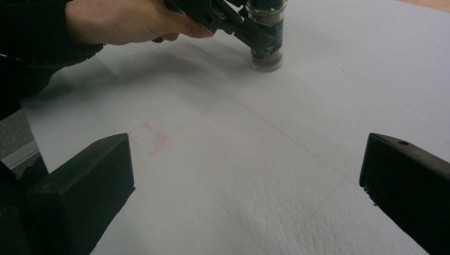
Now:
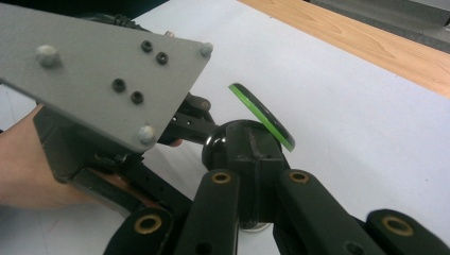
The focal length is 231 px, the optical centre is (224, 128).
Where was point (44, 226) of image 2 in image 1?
[118, 91]
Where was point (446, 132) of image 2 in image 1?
[388, 15]
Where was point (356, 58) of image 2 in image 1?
out of view
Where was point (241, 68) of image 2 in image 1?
out of view
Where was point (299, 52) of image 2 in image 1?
out of view
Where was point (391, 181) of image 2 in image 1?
[354, 40]
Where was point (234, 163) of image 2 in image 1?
out of view
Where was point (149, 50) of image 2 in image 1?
out of view
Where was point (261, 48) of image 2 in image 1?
out of view
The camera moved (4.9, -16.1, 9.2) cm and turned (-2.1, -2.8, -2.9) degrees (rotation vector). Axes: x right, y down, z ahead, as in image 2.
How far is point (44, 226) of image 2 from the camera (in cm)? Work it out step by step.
Match in image 1: (118, 91)
Lens distortion: small
With the camera's turn undone = (118, 91) rotated by (2.1, 2.8, 2.9) degrees = (133, 78)
Disparity in y = 78 − 226 = -148 px
Pixels from centre = 78 − 128 = -50 px
Depth = (focal length × move down − pixels from centre × move ahead) / disparity = (231 × (-16.1) − (-50) × 9.2) / (-148) = (-3719.1 − (-460)) / (-148) = -3259.1 / (-148) = 22.0 cm
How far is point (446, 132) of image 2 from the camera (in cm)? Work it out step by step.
Match in image 1: (388, 15)
Lens distortion: small
With the camera's turn undone = (388, 15) rotated by (2.1, 2.8, 2.9) degrees = (415, 9)
Disparity in y = 9 − 132 = -123 px
Pixels from centre = 9 − 128 = -119 px
Depth = (focal length × move down − pixels from centre × move ahead) / disparity = (231 × (-16.1) − (-119) × 9.2) / (-123) = (-3719.1 − (-1094.8)) / (-123) = -2624.3 / (-123) = 21.3 cm
